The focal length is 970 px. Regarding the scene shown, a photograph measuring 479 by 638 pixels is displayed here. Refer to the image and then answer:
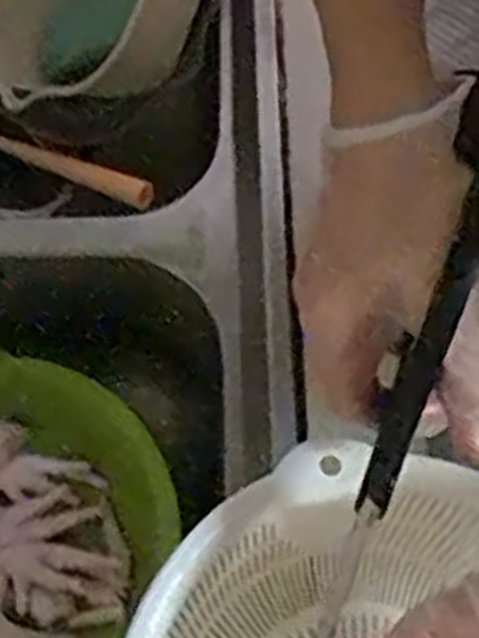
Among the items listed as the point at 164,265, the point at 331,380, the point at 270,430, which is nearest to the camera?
the point at 331,380

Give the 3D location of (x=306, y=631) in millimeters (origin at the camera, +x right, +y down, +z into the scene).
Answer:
(31, 148, 503)

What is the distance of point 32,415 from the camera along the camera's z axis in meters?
0.718

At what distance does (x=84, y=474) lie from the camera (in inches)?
28.33

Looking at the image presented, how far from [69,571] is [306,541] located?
24.4 centimetres

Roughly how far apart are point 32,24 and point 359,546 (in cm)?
45.8

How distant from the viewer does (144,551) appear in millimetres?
703

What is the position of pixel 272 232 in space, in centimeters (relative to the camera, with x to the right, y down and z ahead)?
(2.0, -5.2, 58.5)

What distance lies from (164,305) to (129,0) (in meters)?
0.261

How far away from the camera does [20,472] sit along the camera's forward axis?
0.712 m

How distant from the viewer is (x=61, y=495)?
0.711 m

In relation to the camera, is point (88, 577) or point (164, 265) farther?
point (88, 577)

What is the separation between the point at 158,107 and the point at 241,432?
25.8 centimetres

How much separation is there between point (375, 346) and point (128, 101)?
35.9cm

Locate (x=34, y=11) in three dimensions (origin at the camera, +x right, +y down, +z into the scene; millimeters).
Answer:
(-160, -239, 722)

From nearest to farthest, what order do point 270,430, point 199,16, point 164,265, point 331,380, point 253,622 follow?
point 331,380 → point 253,622 → point 270,430 → point 164,265 → point 199,16

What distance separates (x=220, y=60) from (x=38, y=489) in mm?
335

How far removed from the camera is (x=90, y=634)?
2.225 ft

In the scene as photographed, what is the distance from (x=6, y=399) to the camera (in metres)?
0.709

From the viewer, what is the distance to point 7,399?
0.709m

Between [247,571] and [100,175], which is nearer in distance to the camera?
[247,571]

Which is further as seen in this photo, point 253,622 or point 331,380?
point 253,622

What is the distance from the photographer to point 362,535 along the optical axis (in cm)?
51.5
